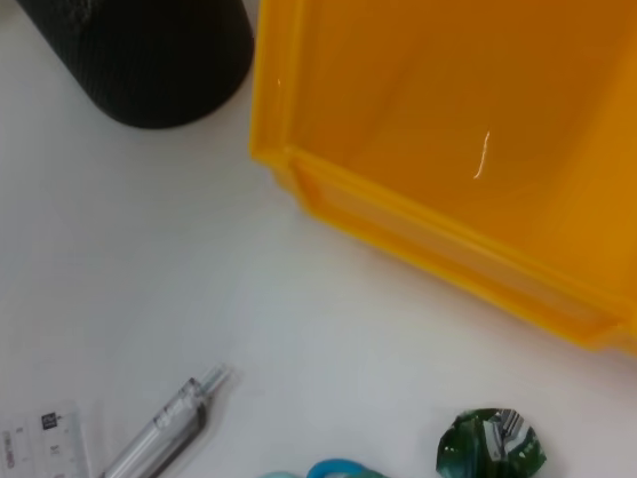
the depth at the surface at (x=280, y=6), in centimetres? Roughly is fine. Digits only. 19
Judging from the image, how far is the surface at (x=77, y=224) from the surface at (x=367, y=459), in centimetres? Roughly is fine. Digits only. 15
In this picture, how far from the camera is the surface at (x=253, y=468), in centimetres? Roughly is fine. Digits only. 24
